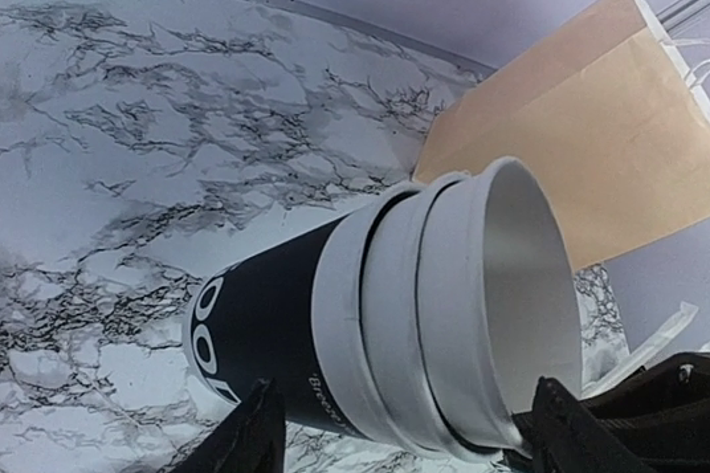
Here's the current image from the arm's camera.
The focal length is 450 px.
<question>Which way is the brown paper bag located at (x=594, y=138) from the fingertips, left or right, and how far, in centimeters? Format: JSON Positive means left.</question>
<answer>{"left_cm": -15.6}</answer>
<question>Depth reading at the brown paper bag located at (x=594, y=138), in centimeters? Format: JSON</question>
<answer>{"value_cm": 34.7}</answer>
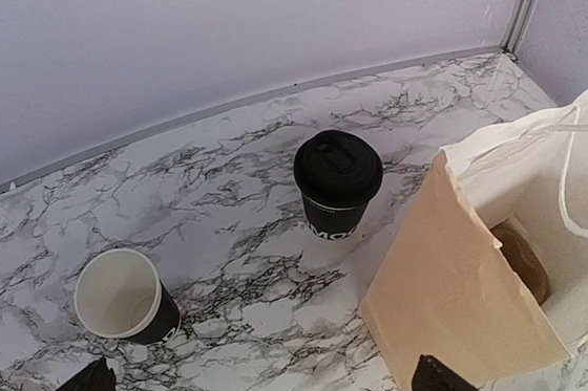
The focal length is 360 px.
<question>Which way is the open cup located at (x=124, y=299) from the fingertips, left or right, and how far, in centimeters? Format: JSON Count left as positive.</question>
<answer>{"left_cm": 13.5}</answer>
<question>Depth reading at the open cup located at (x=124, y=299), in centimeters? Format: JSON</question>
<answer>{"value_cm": 32.3}</answer>
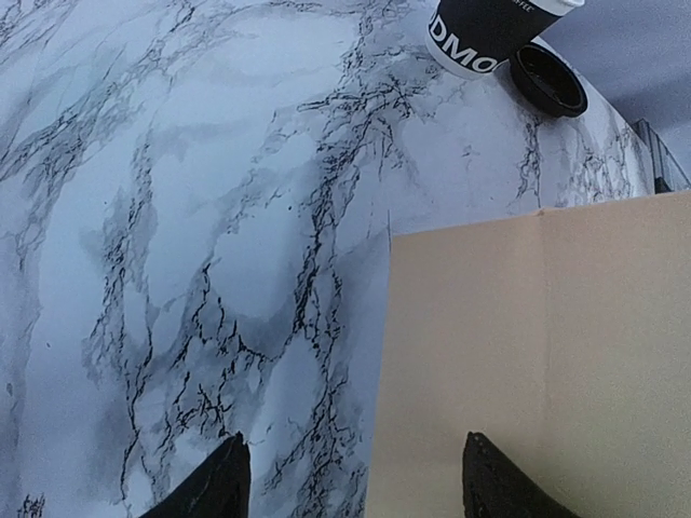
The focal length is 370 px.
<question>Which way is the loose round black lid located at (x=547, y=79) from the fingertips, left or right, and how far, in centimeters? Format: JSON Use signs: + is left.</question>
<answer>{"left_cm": -19.1}</answer>
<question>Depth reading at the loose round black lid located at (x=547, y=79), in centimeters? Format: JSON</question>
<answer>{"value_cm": 29.2}</answer>
